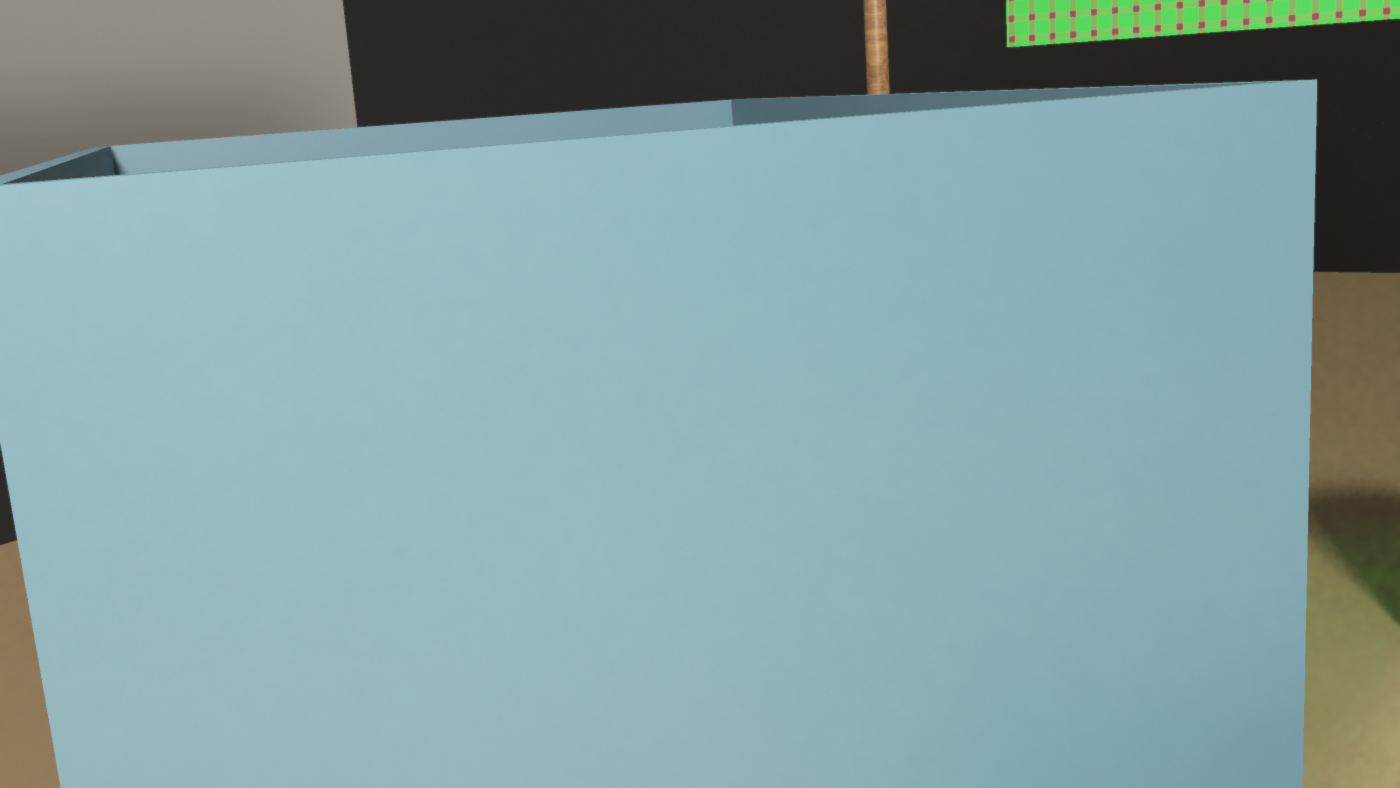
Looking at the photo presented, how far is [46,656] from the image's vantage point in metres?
0.279

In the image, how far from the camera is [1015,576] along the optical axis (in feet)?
1.144

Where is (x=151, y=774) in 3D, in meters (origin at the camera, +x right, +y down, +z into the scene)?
(-0.110, 0.076, 0.290)

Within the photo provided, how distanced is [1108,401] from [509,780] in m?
0.165

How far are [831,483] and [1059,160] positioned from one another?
0.091 m

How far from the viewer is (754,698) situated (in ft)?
1.087

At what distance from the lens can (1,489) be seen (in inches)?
164.18

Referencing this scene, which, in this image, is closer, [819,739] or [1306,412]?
[819,739]

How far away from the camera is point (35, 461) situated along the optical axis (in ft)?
0.894

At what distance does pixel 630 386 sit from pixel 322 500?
67 mm

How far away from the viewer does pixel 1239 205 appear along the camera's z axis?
351mm

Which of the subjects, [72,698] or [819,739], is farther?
[819,739]

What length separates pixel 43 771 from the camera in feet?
1.740

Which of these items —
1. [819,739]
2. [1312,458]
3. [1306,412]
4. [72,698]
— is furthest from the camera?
[1312,458]

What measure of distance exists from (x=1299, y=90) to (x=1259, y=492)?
3.94 inches

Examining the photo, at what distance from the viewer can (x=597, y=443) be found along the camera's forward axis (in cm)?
30.8

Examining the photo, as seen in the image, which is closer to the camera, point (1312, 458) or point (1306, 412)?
point (1306, 412)

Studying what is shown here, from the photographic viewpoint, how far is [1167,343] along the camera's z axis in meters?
0.351

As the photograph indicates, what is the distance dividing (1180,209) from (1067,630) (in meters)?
0.105

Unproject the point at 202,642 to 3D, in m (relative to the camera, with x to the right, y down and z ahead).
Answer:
(-0.099, 0.049, 0.288)

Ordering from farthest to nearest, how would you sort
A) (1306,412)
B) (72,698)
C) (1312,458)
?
(1312,458) → (1306,412) → (72,698)

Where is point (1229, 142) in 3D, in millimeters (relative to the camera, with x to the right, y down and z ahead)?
(127, -60, 346)

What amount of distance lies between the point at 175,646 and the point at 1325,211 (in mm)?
3119
